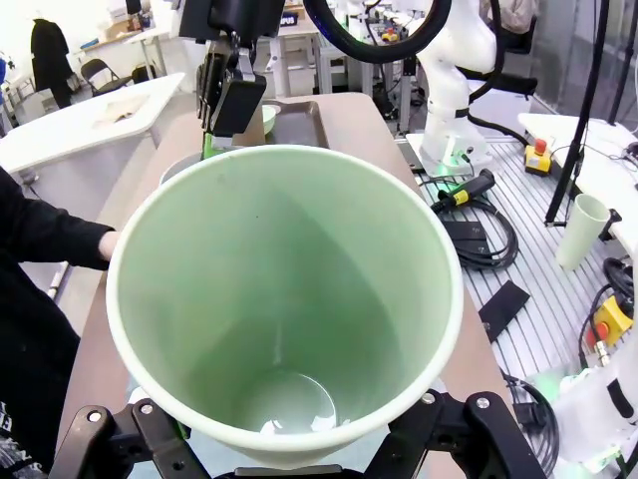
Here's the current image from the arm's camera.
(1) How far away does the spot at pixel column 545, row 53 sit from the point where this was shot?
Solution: approx. 2.82 m
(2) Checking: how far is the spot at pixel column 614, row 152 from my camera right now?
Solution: approx. 0.89 m
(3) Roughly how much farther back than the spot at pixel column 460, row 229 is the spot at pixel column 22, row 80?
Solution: approx. 2.65 m
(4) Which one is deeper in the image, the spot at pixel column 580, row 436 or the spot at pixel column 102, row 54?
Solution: the spot at pixel column 102, row 54
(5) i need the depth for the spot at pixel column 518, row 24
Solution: approx. 2.03 m
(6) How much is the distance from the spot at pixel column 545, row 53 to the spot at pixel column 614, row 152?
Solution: approx. 2.92 m
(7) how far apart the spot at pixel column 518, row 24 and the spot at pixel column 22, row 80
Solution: approx. 5.72 m
